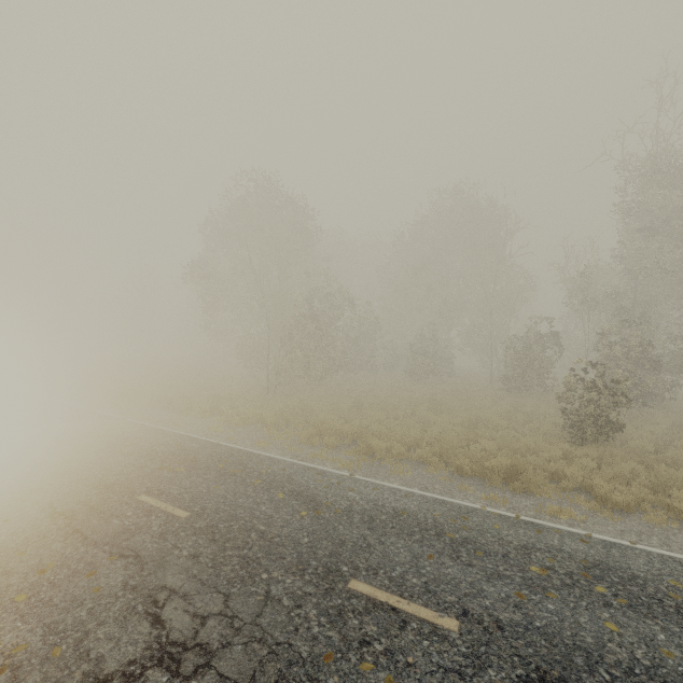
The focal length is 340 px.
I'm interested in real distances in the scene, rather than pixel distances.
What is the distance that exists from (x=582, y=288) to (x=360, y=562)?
70.9ft

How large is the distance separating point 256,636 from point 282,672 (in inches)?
22.3

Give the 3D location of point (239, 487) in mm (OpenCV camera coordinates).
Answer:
(-2330, 3345, 7899)

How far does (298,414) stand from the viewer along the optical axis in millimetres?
14797

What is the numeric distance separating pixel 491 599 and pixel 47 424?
14521mm

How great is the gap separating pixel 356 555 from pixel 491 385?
22.2 meters

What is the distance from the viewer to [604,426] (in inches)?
431

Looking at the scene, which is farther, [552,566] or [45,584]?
[552,566]

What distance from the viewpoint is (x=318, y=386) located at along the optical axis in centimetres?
2135

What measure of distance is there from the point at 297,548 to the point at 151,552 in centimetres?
234

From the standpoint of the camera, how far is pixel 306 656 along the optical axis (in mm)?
3873

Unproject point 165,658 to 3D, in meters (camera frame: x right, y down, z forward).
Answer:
(-1.95, 3.52, 3.83)

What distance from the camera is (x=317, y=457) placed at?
34.5 ft

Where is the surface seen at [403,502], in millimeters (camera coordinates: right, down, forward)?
(1356, 3530, 7556)

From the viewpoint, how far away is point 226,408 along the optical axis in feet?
51.1

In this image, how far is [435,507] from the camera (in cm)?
738

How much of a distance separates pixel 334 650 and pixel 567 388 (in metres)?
12.3

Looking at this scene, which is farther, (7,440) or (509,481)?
(7,440)

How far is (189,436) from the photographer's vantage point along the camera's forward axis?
1169 centimetres

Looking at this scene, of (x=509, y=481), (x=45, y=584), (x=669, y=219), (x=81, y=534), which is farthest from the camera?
(x=669, y=219)

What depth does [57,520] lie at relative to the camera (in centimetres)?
636

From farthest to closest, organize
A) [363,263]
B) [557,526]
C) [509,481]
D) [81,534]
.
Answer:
1. [363,263]
2. [509,481]
3. [557,526]
4. [81,534]

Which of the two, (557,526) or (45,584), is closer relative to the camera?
(45,584)
